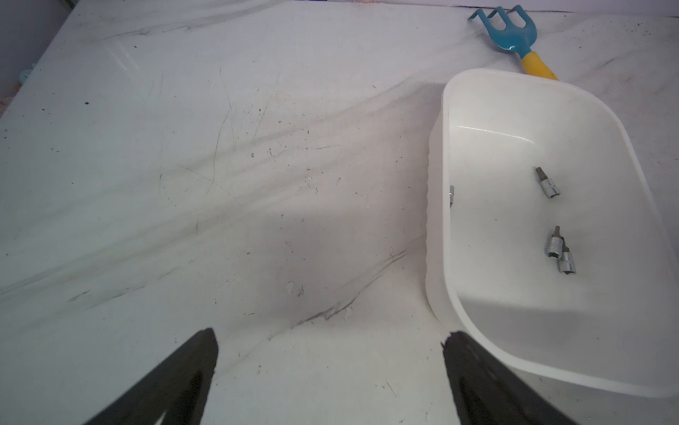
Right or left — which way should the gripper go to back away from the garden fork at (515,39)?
left

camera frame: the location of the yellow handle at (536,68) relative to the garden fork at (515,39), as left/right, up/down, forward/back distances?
1.2 centimeters to the right, 5.0 centimeters down and 2.1 centimeters back

